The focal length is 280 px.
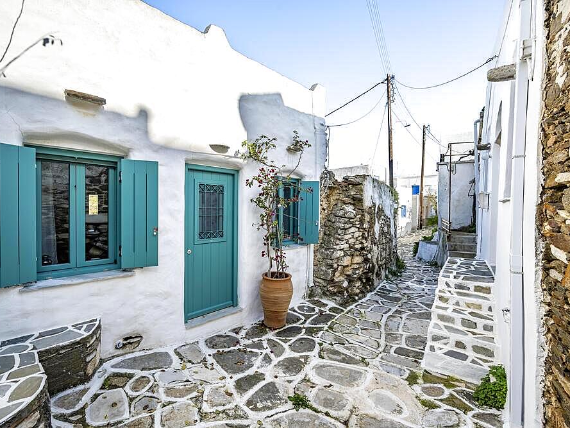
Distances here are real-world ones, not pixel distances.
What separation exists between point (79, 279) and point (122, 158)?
4.69 ft

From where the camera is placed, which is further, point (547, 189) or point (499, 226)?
point (499, 226)

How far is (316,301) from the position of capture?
549 centimetres

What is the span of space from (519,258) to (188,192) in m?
3.67

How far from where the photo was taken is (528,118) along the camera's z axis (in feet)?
7.10

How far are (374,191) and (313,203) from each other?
1917 millimetres

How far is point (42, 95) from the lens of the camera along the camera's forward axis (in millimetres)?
2665

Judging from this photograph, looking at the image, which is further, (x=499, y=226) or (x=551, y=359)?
(x=499, y=226)

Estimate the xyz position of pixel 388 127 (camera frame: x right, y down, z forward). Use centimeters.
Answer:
(425, -355, 1145)

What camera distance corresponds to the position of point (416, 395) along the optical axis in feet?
9.24

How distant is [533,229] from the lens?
6.36 ft

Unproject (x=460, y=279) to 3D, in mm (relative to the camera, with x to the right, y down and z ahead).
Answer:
(2910, 1081, 4658)

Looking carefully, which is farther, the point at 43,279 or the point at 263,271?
the point at 263,271

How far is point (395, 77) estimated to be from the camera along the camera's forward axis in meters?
11.4

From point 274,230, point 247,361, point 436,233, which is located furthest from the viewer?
point 436,233

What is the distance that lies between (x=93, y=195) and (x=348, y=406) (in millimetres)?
3532

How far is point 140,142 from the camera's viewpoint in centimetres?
330

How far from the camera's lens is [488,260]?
18.1 ft

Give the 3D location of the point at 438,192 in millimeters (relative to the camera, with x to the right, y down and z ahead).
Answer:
(6290, -877, 11526)

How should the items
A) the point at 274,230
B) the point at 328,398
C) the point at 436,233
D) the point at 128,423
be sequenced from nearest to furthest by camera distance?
the point at 128,423, the point at 328,398, the point at 274,230, the point at 436,233

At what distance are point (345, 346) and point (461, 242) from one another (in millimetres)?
5292

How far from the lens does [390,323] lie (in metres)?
4.61

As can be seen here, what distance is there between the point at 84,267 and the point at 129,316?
749 millimetres
